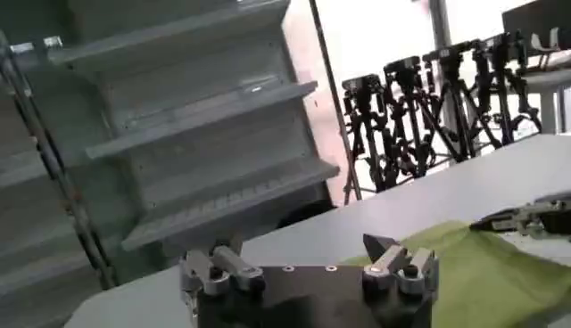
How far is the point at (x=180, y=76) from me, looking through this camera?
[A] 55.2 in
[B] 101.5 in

[A] 55.2 in

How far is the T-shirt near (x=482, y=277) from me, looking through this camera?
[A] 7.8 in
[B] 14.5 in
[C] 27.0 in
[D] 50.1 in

[B] 14.5 in

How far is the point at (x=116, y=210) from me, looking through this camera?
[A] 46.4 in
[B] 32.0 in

[A] 46.4 in

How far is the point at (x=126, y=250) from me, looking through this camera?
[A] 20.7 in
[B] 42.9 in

[B] 42.9 in

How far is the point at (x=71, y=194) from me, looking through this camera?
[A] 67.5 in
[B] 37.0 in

[B] 37.0 in

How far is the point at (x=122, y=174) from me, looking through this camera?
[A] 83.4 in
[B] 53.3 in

[B] 53.3 in

